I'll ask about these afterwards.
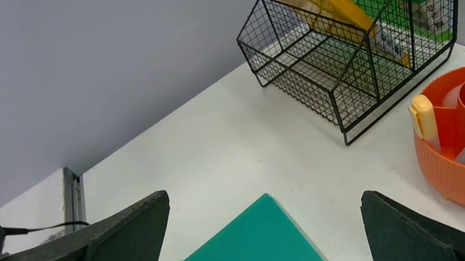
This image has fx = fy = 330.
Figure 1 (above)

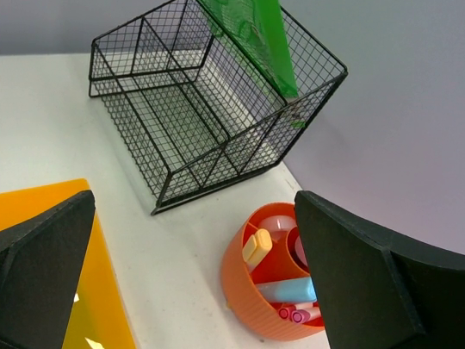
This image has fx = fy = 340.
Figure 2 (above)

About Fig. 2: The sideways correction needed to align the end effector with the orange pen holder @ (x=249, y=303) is 0.058 m to the right.
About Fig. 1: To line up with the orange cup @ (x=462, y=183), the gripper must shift right.
